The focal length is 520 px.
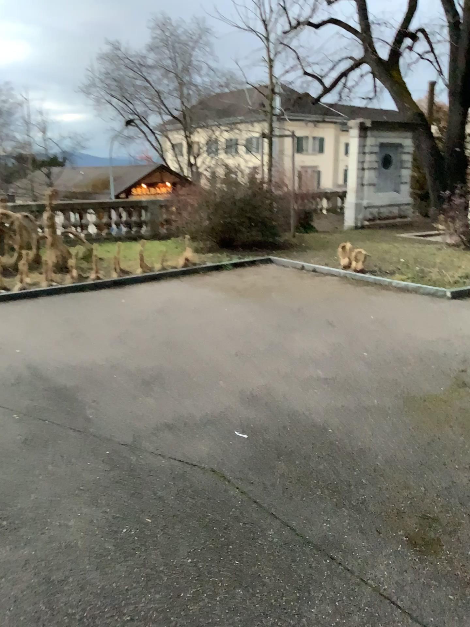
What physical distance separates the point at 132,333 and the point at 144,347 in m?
0.46

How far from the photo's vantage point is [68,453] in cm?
286

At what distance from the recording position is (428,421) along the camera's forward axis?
3139mm

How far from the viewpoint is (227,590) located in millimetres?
1921

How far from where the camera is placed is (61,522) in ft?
7.53

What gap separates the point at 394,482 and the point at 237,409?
1145 mm

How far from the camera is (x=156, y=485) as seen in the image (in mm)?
2559

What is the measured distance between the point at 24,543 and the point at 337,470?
1.49m

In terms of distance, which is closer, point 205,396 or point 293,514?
point 293,514

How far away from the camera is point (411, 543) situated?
2133 mm

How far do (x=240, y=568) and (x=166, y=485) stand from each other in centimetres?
66

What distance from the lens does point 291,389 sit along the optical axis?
364 centimetres

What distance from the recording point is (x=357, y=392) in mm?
3580

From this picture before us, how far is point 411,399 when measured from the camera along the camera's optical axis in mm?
3455

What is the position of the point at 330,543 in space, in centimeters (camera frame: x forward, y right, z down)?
(213, 40, 97)

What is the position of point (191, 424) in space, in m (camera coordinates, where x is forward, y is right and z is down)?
(3.19, -0.26, 0.72)

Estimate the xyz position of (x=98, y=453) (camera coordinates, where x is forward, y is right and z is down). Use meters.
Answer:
(2.86, -0.75, 0.80)

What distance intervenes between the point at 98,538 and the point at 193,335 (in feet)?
9.04

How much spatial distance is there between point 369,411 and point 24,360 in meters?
2.78
